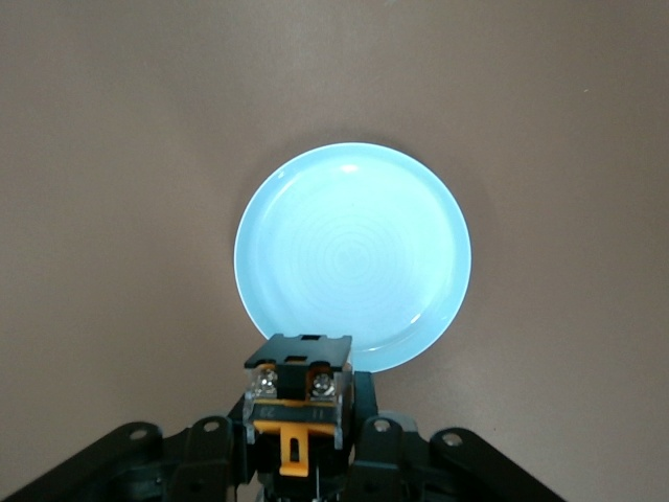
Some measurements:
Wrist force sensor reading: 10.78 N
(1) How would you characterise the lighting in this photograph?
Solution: The lighting is brighter near the centre and dimmer towards the corners.
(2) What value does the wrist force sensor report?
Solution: 10.78 N
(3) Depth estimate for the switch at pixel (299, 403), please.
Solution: 12cm
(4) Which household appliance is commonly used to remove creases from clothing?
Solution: An iron.
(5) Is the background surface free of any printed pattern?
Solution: Yes, it is.
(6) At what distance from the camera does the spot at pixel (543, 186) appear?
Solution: 33cm
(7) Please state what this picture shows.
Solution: The picture shows a round, pale blue plate on a brownish surface, with a black gripper and a small black-and-orange component with metal screws in the foreground.
